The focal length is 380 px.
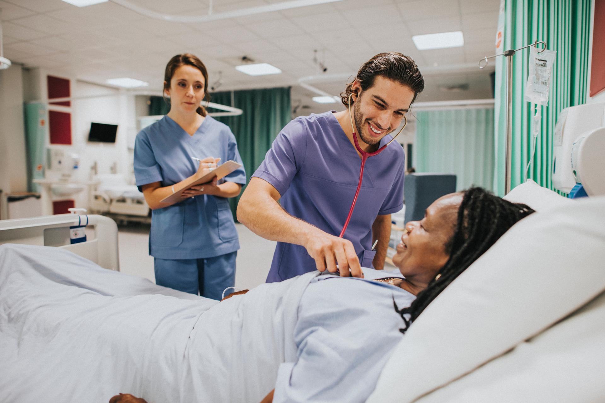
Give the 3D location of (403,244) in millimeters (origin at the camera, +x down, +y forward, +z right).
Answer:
(106, 944, 249)

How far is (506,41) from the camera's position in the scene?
169 cm

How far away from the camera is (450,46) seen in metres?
4.46

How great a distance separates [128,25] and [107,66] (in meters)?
1.96

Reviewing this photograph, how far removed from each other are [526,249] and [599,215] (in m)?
0.10

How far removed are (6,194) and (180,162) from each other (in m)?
5.09

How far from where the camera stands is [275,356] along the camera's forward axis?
0.84 meters

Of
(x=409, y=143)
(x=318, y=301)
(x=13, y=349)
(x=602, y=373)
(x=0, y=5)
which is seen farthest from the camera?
(x=409, y=143)

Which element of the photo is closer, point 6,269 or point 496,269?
point 496,269

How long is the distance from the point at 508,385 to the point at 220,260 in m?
1.34

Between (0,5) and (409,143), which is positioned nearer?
(0,5)

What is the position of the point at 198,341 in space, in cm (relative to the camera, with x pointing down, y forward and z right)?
(35, 96, -26)

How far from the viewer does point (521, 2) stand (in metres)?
1.65

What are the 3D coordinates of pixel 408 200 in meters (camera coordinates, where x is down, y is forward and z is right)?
(-0.01, 3.56, 0.99)

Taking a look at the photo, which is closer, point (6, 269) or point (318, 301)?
point (318, 301)

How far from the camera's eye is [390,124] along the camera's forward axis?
1107mm

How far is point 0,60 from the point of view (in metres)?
2.30

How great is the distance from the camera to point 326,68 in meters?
5.56

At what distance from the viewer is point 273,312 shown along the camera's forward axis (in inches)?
34.6

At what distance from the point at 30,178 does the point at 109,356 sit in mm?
6005

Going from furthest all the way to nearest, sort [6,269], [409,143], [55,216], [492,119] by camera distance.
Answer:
[409,143] → [492,119] → [55,216] → [6,269]

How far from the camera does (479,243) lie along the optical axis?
81 centimetres

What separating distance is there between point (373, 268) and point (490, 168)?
196 inches
